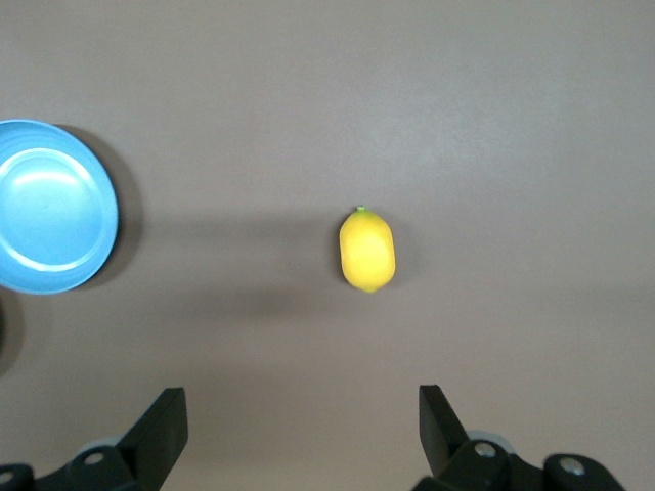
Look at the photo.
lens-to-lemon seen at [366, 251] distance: 39.8 cm
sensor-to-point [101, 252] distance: 45.3 cm
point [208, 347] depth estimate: 48.9 cm
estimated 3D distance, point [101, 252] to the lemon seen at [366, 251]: 30.5 cm
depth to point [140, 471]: 11.3 cm
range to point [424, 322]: 47.0 cm
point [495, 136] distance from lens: 42.9 cm
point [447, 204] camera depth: 44.5 cm
